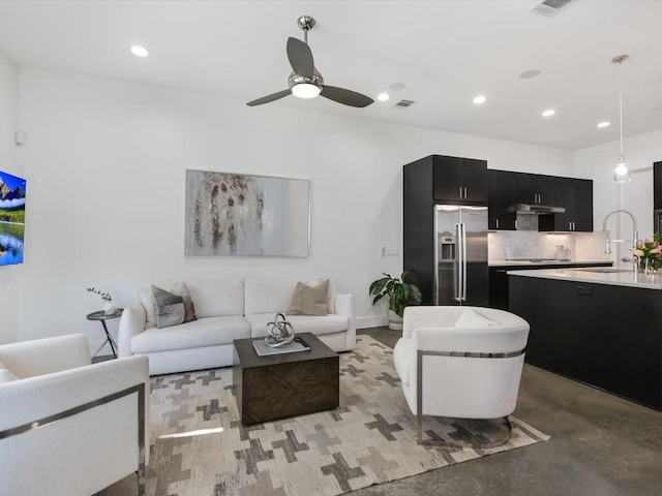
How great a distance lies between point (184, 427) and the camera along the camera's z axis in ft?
7.61

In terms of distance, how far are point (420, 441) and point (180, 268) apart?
10.8 feet

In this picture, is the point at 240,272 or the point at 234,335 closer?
the point at 234,335

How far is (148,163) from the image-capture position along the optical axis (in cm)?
400

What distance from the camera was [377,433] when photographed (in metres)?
2.23

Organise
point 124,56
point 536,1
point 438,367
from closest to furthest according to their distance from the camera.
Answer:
point 438,367
point 536,1
point 124,56

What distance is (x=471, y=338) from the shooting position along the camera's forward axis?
2031 mm

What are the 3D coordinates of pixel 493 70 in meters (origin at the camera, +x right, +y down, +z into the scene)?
(1.73, -1.88, 3.55)

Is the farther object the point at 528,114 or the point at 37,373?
the point at 528,114

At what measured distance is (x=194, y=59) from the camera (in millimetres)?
3395

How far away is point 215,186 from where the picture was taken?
13.9 feet

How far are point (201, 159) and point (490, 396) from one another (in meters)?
3.95

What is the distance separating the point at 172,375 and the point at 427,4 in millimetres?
3899

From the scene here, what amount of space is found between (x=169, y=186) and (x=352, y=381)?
3106mm

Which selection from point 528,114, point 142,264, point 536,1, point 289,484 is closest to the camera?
point 289,484

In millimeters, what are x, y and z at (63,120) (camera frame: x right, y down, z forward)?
(-2951, -1410, 3693)

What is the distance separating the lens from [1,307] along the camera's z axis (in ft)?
10.7

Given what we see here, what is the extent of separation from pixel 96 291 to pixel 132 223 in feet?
2.79

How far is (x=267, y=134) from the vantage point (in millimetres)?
4512

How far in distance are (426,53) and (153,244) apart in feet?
12.0

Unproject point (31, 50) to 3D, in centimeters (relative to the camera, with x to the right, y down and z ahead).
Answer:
(-290, -192, 324)

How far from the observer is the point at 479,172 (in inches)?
194

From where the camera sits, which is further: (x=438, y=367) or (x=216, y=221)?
(x=216, y=221)
